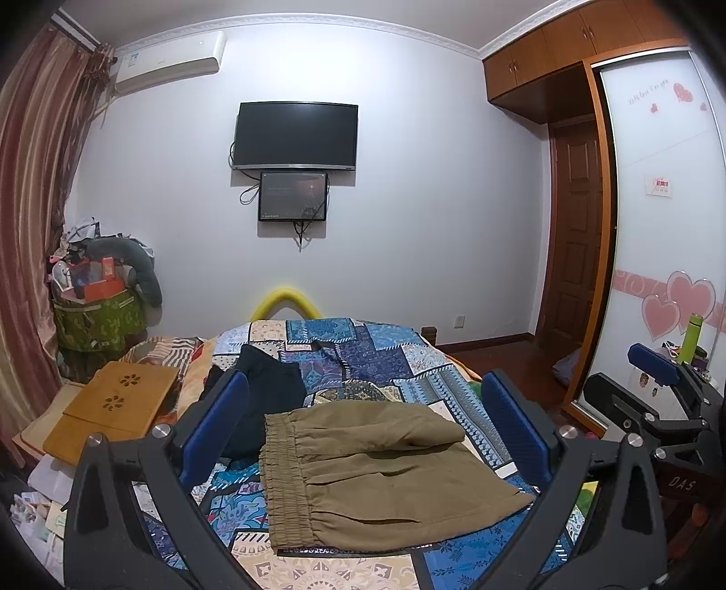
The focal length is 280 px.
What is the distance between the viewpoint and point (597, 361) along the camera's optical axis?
1059 millimetres

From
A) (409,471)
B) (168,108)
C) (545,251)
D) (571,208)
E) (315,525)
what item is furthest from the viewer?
(545,251)

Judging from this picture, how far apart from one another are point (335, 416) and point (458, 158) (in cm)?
186.0

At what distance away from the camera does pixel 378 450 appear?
16.63 inches

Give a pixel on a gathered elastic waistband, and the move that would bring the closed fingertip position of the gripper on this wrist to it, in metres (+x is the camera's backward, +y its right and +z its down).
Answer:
(288,484), offset (-0.168, -0.102, 0.221)

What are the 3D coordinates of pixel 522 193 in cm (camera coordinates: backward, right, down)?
(-195.4, 130.5, -82.0)

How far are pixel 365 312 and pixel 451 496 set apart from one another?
1.559 m

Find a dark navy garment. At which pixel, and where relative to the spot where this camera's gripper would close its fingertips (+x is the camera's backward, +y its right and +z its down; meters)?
(267, 390), offset (-0.495, -0.238, 0.206)

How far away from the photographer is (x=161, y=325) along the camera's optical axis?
150.7cm

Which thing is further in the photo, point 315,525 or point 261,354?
point 261,354

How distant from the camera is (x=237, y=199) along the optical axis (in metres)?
1.477

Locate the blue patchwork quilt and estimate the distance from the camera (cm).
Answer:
(385, 358), 87.2 cm

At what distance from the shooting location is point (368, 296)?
6.012 feet

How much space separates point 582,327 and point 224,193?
8.807 ft

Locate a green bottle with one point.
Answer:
[691, 338]

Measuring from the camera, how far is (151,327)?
1487 millimetres

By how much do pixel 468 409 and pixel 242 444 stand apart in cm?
51.4

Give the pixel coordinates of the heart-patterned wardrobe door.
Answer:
[658,227]

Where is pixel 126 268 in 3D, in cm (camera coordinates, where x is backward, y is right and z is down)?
(-119.0, -139.3, -14.0)

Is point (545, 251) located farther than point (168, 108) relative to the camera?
Yes

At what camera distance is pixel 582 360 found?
113.5cm

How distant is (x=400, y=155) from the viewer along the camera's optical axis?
165.0cm
